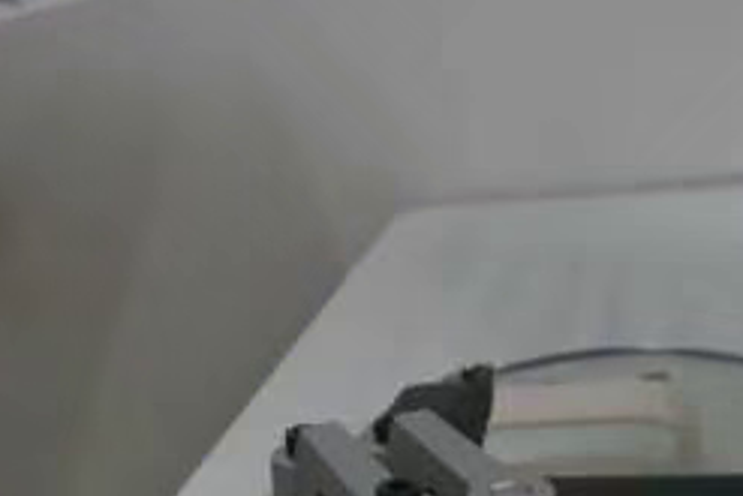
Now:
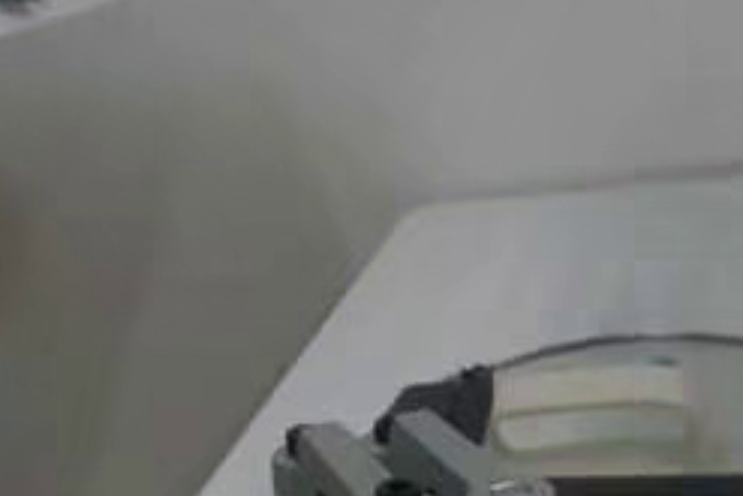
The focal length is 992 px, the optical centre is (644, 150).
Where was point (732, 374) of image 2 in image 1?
[723, 391]
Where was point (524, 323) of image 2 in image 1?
[514, 332]
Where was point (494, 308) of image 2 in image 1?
[484, 316]
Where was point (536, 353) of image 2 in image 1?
[530, 362]
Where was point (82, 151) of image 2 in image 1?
[72, 145]
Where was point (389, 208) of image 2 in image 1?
[381, 212]
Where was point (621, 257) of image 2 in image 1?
[613, 267]
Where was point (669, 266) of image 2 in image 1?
[662, 278]
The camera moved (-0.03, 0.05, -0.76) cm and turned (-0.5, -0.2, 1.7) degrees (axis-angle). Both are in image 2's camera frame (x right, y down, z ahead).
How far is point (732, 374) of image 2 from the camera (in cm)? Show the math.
In image 1: (723, 391)
Lens distortion: small
Without the rotation = (723, 391) rotated by (0.5, 0.2, -1.7) degrees = (733, 379)
Parallax in y = 379 - 374 = 5 px, too small to triangulate
Depth by eye ~ 47.0 cm
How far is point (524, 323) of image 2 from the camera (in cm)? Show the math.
In image 1: (514, 332)
Lens distortion: small
Without the rotation = (514, 332) rotated by (0.5, 0.2, -1.7) degrees = (523, 327)
Parallax in y = 327 - 323 = 4 px, too small to triangulate
Depth by eye ~ 55.2 cm
